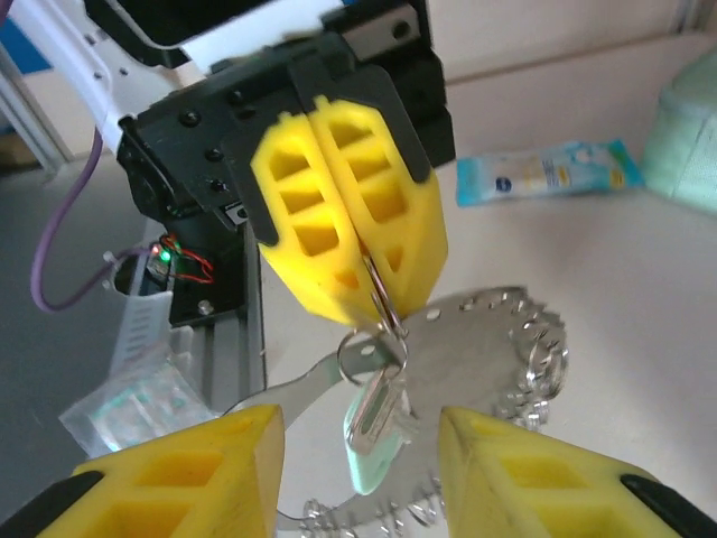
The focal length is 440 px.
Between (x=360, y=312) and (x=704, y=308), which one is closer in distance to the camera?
(x=360, y=312)

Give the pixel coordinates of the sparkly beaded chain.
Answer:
(536, 361)

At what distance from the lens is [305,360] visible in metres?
0.345

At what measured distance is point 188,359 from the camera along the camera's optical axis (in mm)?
360

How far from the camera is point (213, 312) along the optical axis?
38.5 centimetres

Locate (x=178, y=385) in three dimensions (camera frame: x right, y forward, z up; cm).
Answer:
(-13.5, 33.2, -8.8)

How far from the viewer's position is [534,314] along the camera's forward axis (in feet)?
0.412

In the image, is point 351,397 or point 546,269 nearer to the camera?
point 351,397

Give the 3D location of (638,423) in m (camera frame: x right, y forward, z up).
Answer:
(0.177, 0.274, -0.097)

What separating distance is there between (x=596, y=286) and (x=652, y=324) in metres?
0.049

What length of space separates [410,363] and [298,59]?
0.094 metres

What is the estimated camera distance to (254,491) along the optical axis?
72 millimetres

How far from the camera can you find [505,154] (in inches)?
19.46

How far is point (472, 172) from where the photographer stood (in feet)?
1.588

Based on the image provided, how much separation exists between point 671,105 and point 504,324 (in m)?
0.379

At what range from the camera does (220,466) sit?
0.067 meters

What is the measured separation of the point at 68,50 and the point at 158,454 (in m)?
0.363

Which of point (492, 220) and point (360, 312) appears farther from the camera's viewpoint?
point (492, 220)
